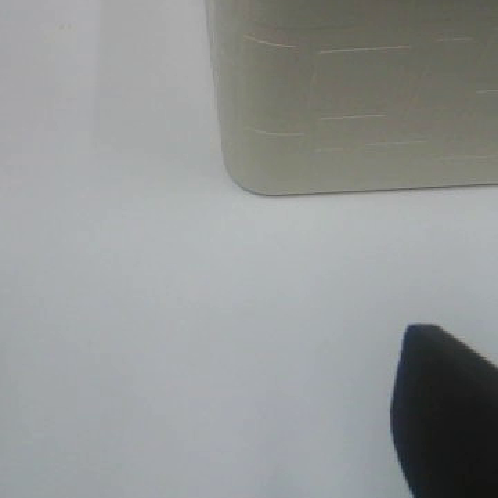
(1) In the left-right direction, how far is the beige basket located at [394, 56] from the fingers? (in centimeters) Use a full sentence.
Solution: Relative to the jaws, the side-to-side position of the beige basket located at [394, 56] is 11.0 centimetres right.
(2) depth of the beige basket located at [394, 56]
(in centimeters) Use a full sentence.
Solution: The distance between the lens and the beige basket located at [394, 56] is 35.2 centimetres.
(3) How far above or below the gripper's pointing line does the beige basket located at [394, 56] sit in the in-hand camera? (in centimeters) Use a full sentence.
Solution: From the hand camera's perspective, the beige basket located at [394, 56] is offset from the gripper centerline by 1.3 centimetres up.
